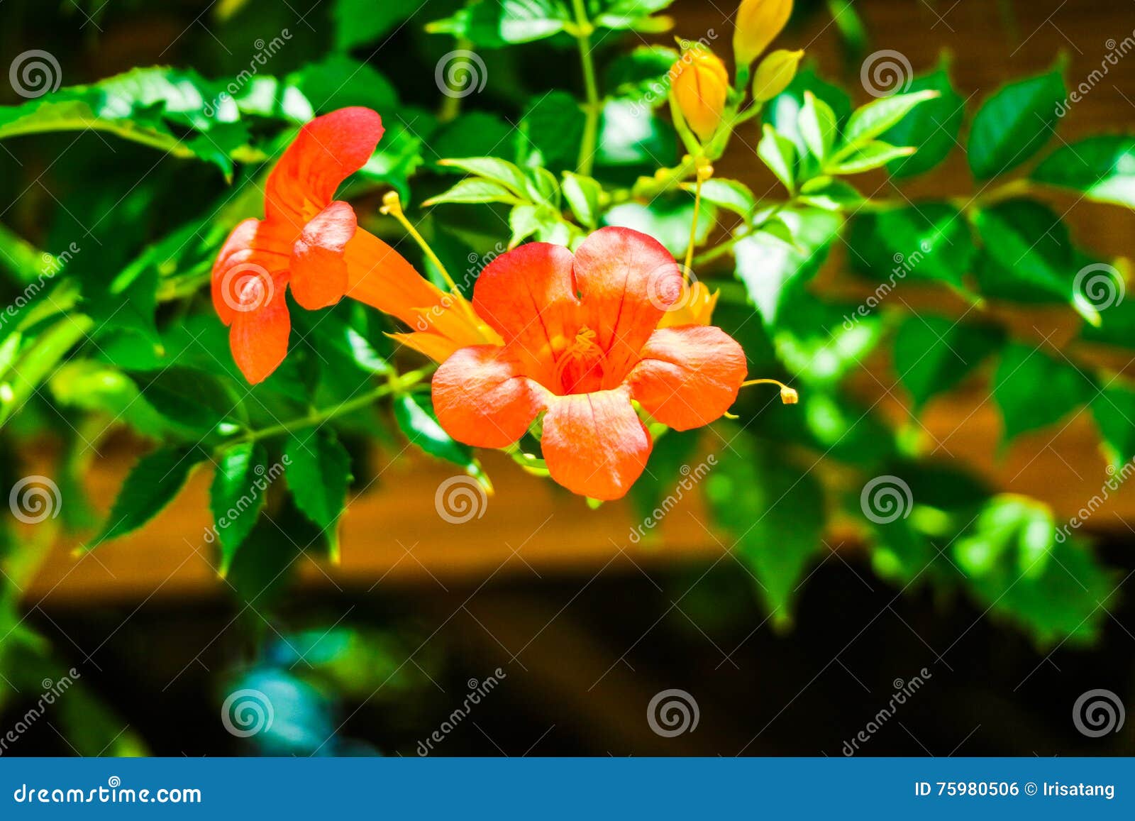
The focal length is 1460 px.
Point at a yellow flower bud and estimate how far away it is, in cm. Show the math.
Location: (699, 90)
Endpoints: (695, 47), (705, 140)
Size in the image = sqrt((705 - 695)^2 + (140 - 47)^2) = 94 px
Real size: about 1.9 cm
Distance = focal length * real size / size in the image = 1460 * 1.9 / 94 = 29.5 cm
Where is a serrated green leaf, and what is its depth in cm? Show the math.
Location: (237, 497)
Endpoints: (223, 575), (247, 442)
Size in the image = sqrt((247 - 223)^2 + (575 - 442)^2) = 135 px
Real size: about 3.0 cm
Distance = focal length * real size / size in the image = 1460 * 3.0 / 135 = 32.4 cm
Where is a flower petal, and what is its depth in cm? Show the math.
Location: (624, 292)
Endpoints: (620, 380), (627, 228)
Size in the image = sqrt((627 - 620)^2 + (380 - 228)^2) = 152 px
Real size: about 2.9 cm
Distance = focal length * real size / size in the image = 1460 * 2.9 / 152 = 27.9 cm
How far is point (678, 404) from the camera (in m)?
0.27
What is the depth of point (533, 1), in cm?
35.7
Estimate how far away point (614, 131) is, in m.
0.36
